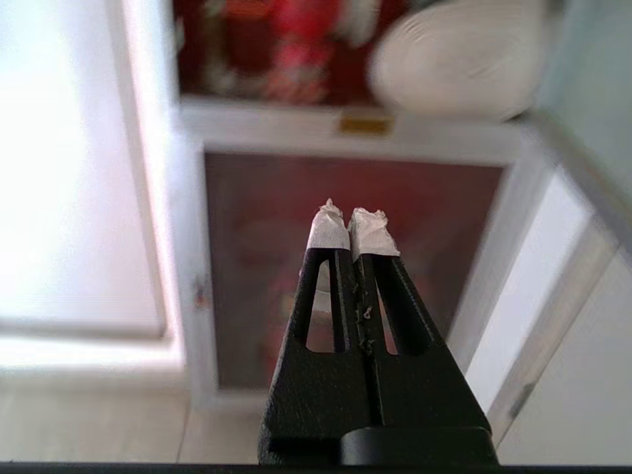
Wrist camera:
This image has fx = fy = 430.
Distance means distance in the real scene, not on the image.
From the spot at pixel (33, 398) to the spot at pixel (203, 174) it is 1.052 m.
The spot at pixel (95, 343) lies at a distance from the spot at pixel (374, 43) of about 1.141 m.
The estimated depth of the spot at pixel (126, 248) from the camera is 1.116 m.
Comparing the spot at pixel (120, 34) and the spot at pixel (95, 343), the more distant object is the spot at pixel (95, 343).
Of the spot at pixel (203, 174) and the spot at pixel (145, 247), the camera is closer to the spot at pixel (203, 174).
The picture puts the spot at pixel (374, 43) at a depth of 0.729 m.
